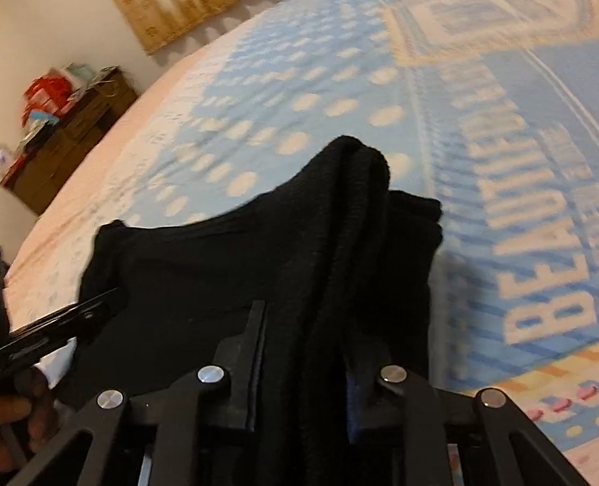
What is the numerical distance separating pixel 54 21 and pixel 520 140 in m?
3.16

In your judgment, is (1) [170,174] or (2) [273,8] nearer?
(1) [170,174]

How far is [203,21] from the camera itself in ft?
6.10

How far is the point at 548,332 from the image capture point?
0.11 m

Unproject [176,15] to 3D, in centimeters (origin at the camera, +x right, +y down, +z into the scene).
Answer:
(-84.1, -153.9, 177.1)

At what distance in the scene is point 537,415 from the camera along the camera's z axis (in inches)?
3.62

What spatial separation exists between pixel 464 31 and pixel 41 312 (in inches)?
25.44

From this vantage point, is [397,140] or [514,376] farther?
[397,140]

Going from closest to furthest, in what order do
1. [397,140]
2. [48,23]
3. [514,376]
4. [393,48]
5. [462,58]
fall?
1. [514,376]
2. [397,140]
3. [462,58]
4. [393,48]
5. [48,23]

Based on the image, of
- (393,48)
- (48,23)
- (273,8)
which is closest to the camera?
(393,48)

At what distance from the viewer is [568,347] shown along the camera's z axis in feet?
0.33

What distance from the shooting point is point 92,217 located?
47.1 cm

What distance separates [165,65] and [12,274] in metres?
2.18

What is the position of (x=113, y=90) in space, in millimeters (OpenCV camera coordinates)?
(-1404, -1128, 2029)

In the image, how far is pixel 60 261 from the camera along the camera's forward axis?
17.31 inches

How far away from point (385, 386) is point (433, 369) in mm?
69

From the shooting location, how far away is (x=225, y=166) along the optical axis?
1.086 feet

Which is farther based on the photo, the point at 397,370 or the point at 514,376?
the point at 514,376

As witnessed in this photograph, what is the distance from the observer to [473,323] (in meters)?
0.13

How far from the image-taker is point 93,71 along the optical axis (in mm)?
2126

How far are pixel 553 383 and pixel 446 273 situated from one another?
0.247 ft

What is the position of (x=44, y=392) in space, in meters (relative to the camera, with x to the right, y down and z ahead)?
(-0.206, 0.127, 0.193)

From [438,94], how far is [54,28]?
3.10m
